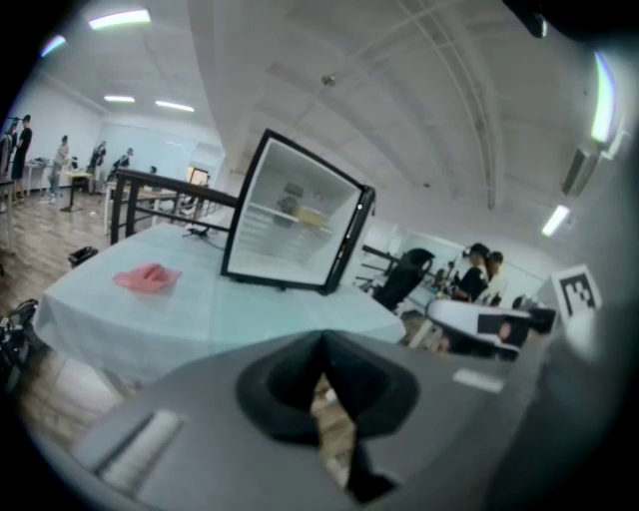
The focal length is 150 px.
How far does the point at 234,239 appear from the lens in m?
0.39

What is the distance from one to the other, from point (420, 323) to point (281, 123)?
540.8cm

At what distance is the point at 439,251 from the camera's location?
354.3 centimetres

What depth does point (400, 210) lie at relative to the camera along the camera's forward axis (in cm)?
414.5

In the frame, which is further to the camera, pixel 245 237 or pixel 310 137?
pixel 310 137

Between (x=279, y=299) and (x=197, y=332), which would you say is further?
(x=279, y=299)

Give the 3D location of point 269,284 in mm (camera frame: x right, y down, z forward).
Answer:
(-175, 102, 497)

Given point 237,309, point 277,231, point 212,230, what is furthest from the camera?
point 212,230

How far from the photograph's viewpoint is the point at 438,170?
273.0 cm

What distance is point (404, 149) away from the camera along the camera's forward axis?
263.6 centimetres

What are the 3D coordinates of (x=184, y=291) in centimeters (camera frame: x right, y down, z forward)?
(-34.2, 9.2, 29.8)

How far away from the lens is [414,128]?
6.462ft

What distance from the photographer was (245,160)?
12.352 feet

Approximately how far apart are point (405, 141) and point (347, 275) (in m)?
3.44

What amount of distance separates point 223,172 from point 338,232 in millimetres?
4898

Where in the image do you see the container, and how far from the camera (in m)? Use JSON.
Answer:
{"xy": [312, 216], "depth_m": 0.501}

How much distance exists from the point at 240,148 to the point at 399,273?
4901mm

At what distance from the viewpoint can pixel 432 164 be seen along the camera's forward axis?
2.64m
